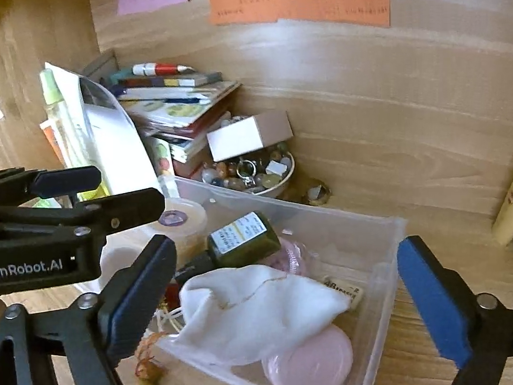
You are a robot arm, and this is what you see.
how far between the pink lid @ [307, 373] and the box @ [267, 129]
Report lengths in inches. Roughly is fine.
About 9 inches

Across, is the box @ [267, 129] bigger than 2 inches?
No

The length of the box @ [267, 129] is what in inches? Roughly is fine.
About 4 inches

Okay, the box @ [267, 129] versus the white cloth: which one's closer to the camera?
The white cloth

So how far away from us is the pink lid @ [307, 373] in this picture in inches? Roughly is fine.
About 6 inches

